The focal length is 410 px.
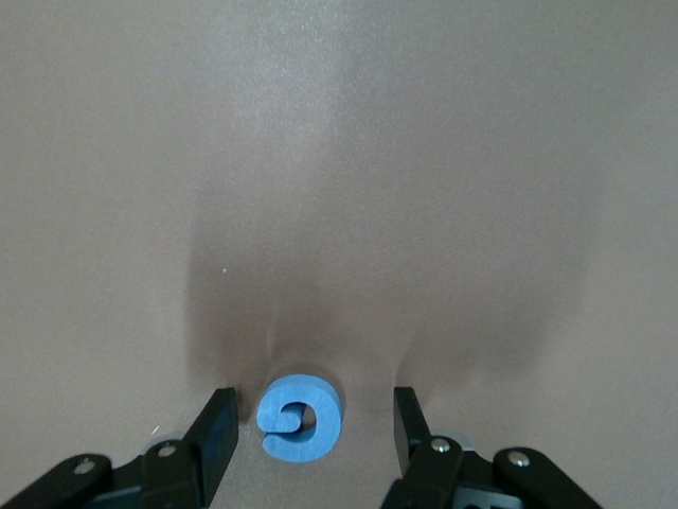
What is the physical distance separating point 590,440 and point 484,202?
0.344ft

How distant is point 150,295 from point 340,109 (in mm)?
99

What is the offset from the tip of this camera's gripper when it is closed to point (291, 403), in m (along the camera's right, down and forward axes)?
(-0.008, -0.003, -0.007)

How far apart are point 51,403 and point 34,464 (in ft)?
0.090

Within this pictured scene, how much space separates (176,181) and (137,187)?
0.049 feet

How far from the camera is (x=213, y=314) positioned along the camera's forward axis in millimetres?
156

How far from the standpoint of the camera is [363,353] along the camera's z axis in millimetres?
157

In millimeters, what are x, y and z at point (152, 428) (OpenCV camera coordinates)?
(-75, 69, 162)

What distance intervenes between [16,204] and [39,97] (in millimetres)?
40

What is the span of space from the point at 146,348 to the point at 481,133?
5.88 inches

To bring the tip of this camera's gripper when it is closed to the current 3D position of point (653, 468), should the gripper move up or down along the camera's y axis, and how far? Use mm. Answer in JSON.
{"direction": "down", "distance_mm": 25}

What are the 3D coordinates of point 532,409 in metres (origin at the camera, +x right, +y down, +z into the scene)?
(0.075, 0.060, 0.160)

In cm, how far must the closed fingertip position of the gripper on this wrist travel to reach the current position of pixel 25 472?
12.0

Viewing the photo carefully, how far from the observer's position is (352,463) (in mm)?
163

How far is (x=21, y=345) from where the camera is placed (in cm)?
15.8

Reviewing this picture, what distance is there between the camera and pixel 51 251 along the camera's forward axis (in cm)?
15.4

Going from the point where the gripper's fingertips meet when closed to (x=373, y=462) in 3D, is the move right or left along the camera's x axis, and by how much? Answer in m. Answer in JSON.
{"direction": "right", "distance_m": 0.024}

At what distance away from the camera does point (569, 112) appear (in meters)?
0.146

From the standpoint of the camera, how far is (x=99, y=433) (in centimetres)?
16.2

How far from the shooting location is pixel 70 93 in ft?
0.481

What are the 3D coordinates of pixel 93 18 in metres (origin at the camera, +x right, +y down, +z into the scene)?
(-0.087, -0.084, 0.143)

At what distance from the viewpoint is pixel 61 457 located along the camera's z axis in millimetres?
164
